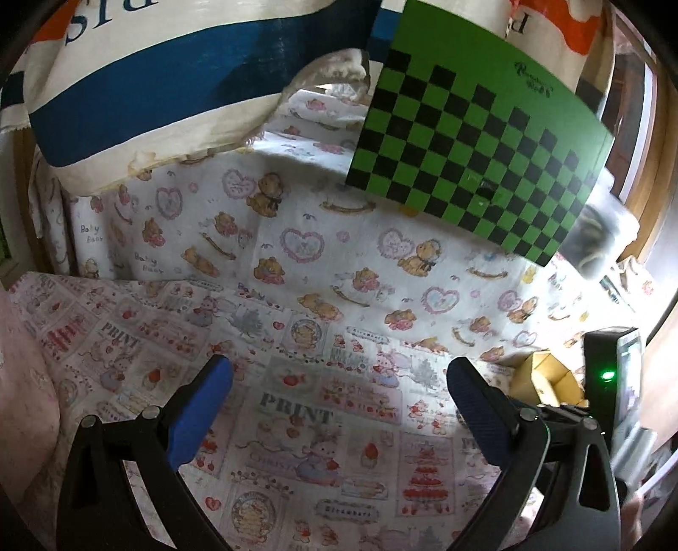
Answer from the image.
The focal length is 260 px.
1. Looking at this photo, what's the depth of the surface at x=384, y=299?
0.229 metres.
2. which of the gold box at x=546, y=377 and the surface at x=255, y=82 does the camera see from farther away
The gold box at x=546, y=377.
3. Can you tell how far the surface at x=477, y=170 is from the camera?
0.130 metres.
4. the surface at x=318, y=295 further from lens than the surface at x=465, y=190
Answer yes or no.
Yes.
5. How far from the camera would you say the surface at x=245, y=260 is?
0.223 metres.
